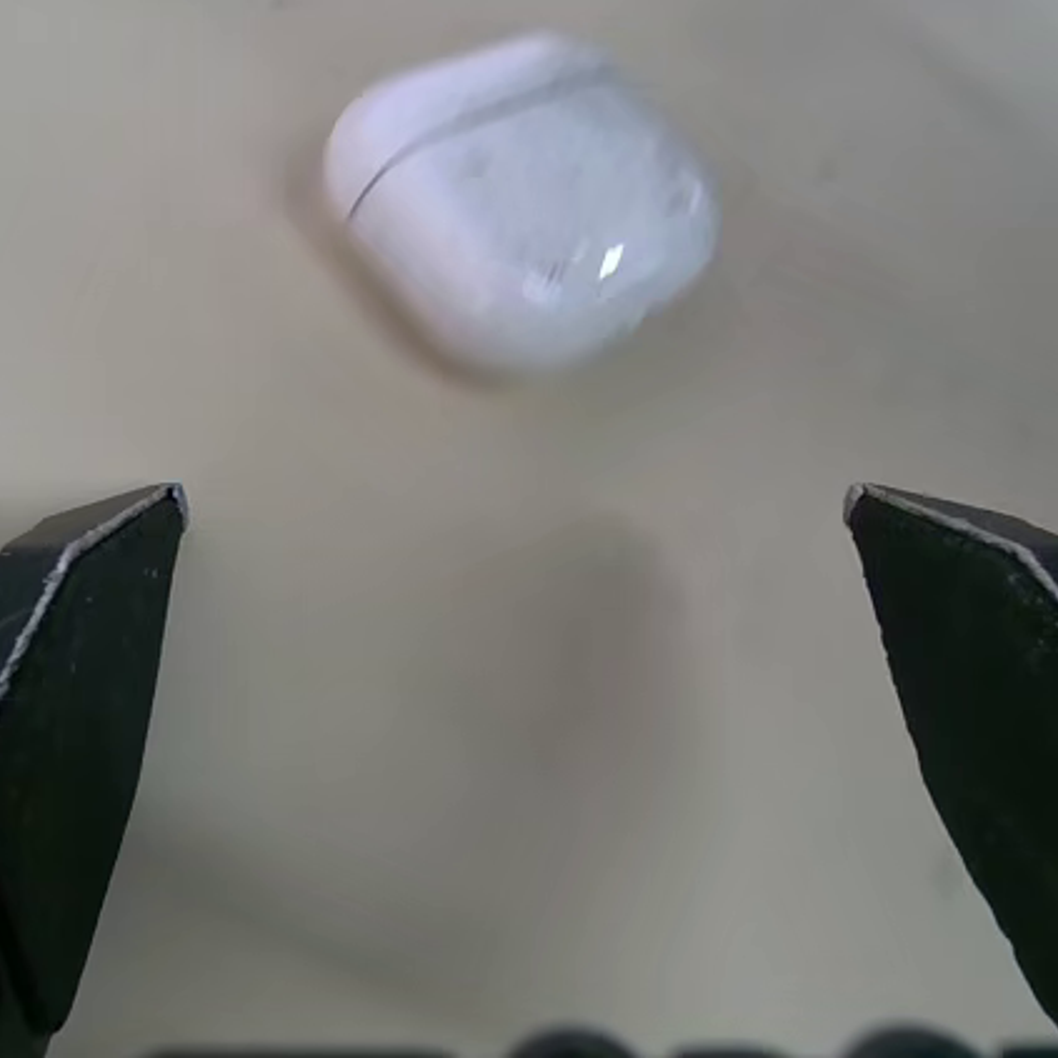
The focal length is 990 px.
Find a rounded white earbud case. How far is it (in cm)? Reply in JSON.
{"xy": [529, 208], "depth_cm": 12.2}
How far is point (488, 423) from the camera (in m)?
0.124
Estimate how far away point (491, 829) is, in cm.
10.0
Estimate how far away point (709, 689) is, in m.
0.116
